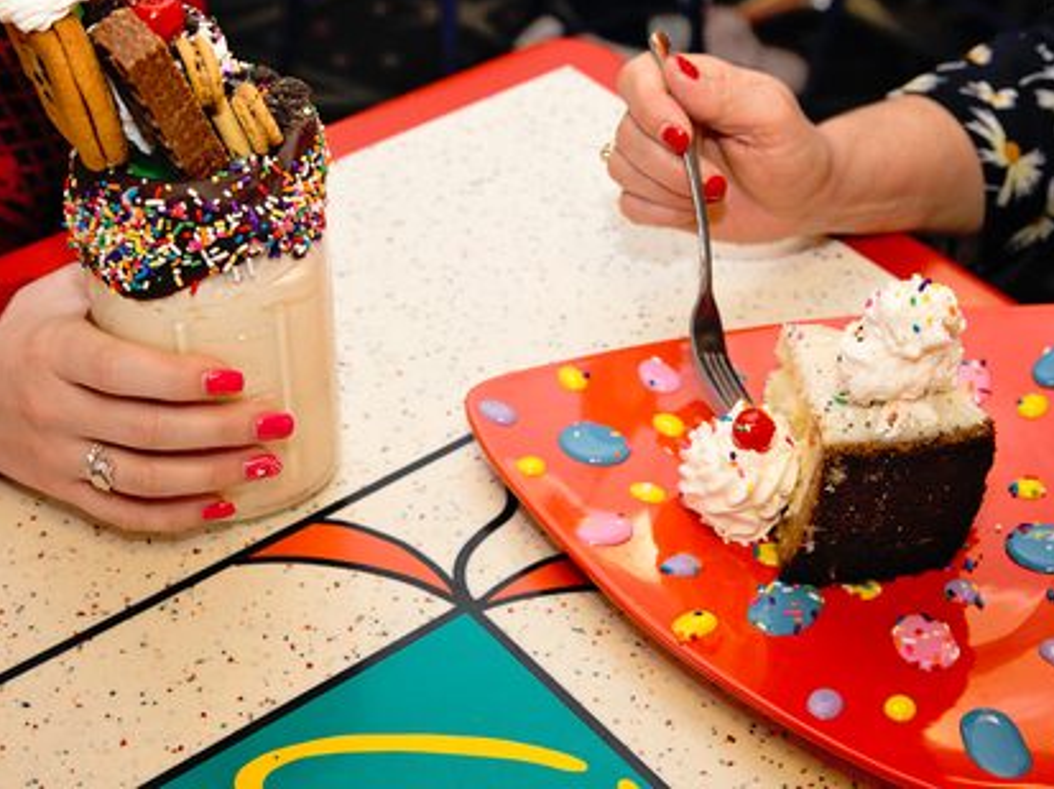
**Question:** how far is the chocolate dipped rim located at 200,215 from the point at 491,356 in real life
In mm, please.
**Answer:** 240mm

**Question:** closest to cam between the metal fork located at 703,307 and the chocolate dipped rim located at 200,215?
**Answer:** the chocolate dipped rim

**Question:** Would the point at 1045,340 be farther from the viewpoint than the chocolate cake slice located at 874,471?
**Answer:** yes

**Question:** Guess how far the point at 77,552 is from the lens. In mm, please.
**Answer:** 994mm

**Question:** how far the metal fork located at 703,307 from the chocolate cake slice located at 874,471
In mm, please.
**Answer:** 163mm

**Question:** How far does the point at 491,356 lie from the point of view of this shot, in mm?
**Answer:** 1094mm

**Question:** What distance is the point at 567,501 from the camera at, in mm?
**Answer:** 994mm

